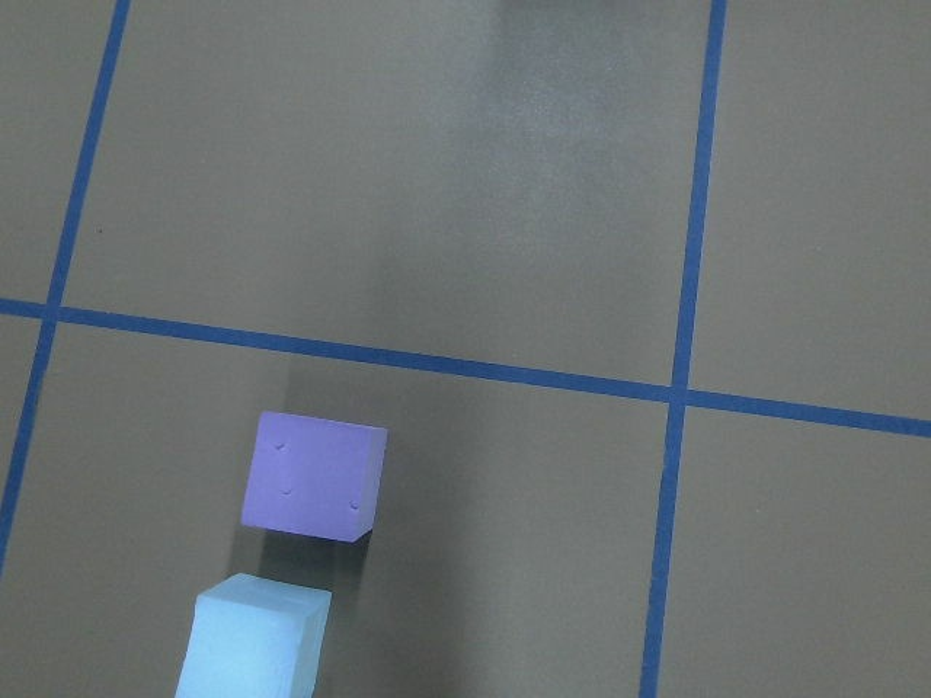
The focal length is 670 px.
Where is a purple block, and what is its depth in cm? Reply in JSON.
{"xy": [314, 477], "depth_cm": 35.3}
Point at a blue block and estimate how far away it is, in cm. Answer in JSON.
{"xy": [255, 656], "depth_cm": 33.9}
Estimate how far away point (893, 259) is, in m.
0.417
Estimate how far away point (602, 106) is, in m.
0.436
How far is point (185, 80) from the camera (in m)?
0.449
